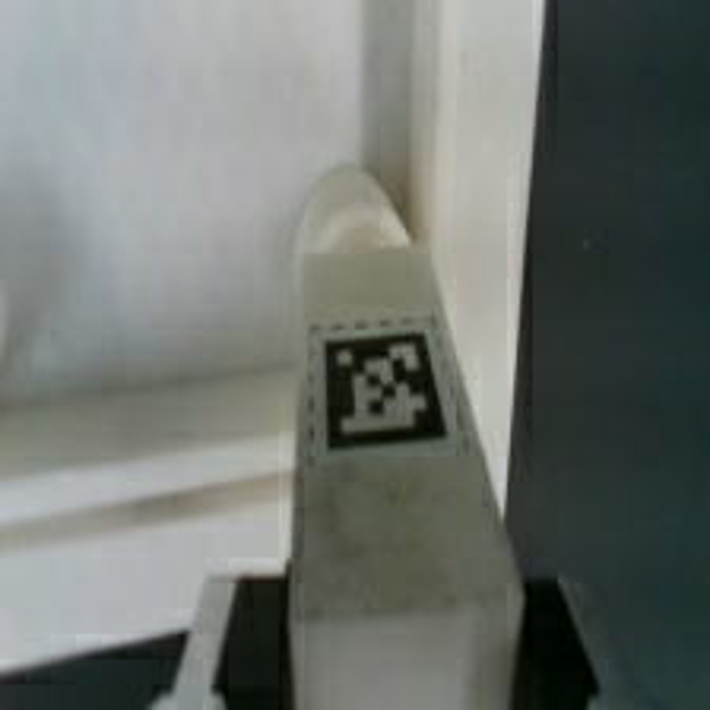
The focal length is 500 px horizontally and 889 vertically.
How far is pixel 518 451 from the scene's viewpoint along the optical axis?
18.7 centimetres

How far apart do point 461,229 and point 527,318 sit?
0.054 meters

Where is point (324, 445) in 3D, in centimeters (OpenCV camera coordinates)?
(-0.6, 0.9, 8.0)

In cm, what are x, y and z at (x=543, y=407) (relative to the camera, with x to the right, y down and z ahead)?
(6.8, 1.2, 18.5)

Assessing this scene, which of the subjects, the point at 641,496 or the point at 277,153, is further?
the point at 641,496

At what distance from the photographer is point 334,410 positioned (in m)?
0.084

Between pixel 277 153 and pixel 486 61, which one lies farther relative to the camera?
pixel 277 153

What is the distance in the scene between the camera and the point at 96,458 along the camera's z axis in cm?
13.3

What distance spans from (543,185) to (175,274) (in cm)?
11.9

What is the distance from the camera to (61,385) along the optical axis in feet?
0.498

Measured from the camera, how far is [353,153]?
0.500 feet

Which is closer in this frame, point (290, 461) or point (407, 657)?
point (407, 657)

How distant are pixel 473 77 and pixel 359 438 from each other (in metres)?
0.071

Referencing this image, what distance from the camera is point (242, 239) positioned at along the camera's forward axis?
153 millimetres

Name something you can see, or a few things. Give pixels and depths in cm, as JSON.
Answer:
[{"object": "leg", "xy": [397, 477], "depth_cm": 7.6}]

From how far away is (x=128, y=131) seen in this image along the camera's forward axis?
0.141m

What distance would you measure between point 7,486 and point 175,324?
0.049m

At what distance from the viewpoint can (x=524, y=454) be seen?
7.39 inches
